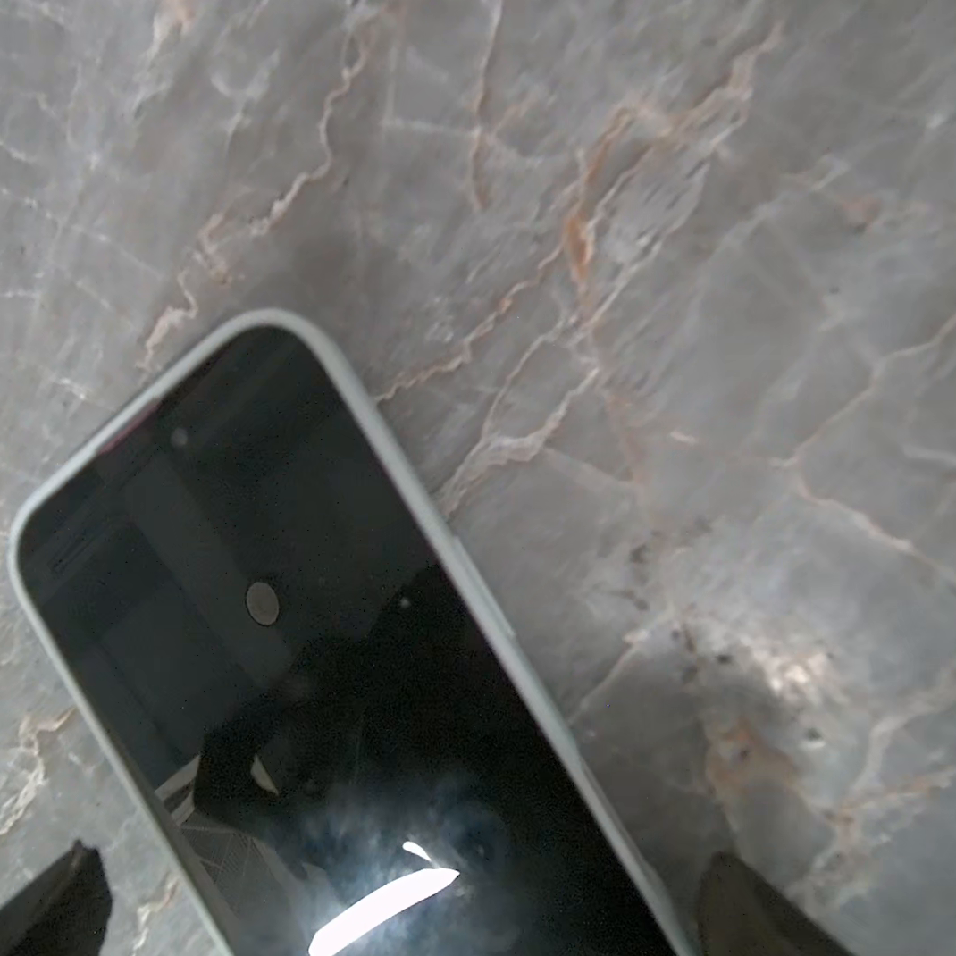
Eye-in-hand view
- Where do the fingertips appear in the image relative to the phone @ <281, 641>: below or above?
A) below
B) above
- A
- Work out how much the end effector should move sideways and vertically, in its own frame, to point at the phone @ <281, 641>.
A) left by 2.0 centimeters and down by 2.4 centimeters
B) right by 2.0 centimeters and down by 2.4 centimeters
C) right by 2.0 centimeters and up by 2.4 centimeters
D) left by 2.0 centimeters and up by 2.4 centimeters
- D
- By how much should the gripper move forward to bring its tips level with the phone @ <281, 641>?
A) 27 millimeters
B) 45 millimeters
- A
